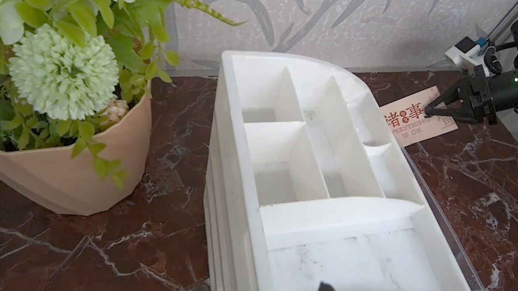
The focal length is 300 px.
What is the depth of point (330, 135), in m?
0.29
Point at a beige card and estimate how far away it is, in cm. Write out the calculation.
Position in the image: (412, 126)
Edges: (410, 95), (427, 138)
Apparent size = √((427 − 410)² + (138 − 95)²) = 46 px
True size ≈ 8.4 cm
Distance from the camera = focal length × true size / apparent size = 300 × 8.4 / 46 = 54.8 cm
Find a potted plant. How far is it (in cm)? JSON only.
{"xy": [41, 54], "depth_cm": 19.2}
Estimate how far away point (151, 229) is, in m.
0.42
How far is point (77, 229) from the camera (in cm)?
40.0
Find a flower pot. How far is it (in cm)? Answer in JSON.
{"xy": [56, 179], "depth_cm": 30.0}
